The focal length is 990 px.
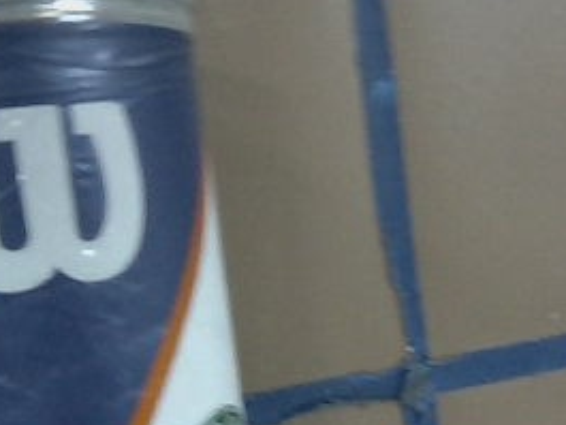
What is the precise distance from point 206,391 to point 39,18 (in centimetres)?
6.9

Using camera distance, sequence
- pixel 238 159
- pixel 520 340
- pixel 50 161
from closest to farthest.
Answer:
pixel 50 161 < pixel 238 159 < pixel 520 340

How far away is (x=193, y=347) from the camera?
0.568ft

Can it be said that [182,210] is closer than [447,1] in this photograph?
Yes

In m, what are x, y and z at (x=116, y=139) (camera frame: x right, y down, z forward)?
(-0.028, -0.012, 0.164)

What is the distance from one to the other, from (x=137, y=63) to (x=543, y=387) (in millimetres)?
157

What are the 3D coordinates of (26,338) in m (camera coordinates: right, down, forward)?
(-0.041, 0.020, 0.159)

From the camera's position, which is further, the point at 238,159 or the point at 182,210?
the point at 238,159

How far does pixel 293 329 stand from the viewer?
249 millimetres

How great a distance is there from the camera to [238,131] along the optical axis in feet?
0.805

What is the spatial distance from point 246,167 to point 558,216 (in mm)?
89

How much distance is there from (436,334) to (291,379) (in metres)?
0.041

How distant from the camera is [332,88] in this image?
252mm

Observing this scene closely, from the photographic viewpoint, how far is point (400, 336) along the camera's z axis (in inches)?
10.11

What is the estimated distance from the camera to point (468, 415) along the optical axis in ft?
0.860

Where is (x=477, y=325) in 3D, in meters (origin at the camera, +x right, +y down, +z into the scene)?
(0.052, 0.030, 0.263)

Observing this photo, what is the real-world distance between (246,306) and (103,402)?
0.085 meters

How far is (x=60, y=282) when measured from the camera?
0.525 ft

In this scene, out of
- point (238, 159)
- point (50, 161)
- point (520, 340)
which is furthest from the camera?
point (520, 340)

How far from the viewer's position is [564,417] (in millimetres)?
270

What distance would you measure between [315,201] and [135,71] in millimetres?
91

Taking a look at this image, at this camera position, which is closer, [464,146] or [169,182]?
[169,182]

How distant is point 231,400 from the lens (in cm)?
18.2
